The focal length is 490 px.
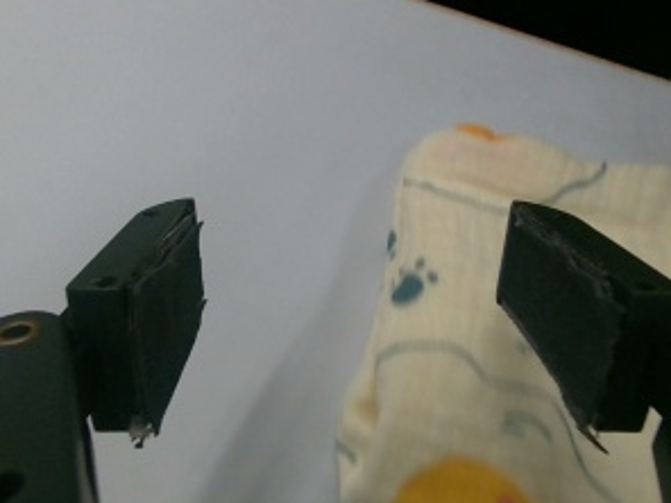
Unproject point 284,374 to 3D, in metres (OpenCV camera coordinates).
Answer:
(-0.016, 0.038, 0.152)

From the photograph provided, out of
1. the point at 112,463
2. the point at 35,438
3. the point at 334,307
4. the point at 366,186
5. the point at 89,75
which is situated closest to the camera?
the point at 35,438

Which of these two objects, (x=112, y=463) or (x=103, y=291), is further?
(x=112, y=463)

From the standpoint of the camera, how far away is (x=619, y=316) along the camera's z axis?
2.94 inches

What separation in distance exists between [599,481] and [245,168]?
0.513 feet

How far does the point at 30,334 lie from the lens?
70 mm

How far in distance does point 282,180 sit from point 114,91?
0.098 m

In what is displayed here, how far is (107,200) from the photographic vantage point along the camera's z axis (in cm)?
18.8

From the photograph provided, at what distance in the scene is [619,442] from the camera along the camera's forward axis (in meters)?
0.128

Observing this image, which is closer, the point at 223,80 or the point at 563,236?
the point at 563,236

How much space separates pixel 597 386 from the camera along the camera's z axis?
81 millimetres

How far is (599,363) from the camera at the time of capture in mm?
80

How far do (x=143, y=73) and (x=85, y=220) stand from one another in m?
0.091

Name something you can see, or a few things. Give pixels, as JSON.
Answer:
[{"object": "folded cloth", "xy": [468, 340]}]

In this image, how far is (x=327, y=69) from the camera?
0.241 metres

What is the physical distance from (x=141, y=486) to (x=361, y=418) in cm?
6.3

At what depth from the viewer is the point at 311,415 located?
0.146m

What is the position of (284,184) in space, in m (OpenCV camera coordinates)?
(-0.021, -0.027, 0.197)
